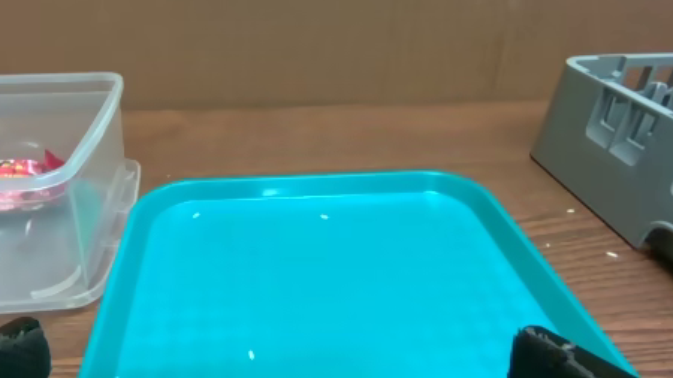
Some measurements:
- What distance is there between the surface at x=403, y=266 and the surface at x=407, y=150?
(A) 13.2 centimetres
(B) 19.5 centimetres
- (B)
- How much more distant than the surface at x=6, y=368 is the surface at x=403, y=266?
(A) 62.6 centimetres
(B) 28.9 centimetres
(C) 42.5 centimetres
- (B)
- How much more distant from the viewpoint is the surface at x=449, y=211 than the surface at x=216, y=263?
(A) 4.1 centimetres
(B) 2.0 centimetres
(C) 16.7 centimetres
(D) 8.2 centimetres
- (D)
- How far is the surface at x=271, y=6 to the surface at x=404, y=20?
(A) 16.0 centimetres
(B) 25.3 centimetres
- (A)
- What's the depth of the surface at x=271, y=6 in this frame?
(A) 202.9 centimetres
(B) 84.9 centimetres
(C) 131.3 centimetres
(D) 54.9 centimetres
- (D)
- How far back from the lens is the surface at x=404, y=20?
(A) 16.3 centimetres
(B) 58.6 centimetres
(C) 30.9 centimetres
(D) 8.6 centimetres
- (B)
